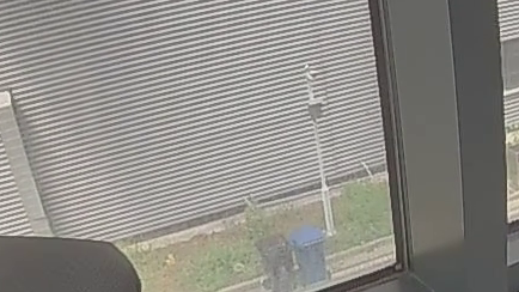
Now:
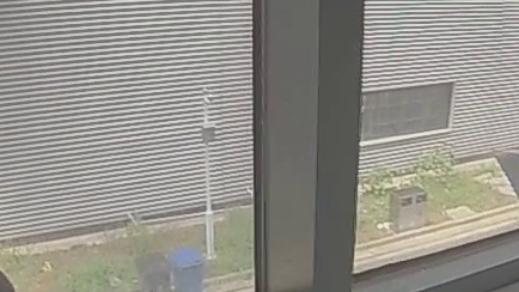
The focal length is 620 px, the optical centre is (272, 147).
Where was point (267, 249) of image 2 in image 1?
[407, 212]
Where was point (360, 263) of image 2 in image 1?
[507, 214]
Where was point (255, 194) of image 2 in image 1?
[387, 148]
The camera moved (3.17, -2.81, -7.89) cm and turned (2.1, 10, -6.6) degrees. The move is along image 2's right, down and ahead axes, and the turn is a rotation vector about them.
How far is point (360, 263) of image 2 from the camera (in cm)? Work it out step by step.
Same point in image 1: (507, 214)
Lens distortion: too large to triangulate
Depth ≈ 104.6 cm
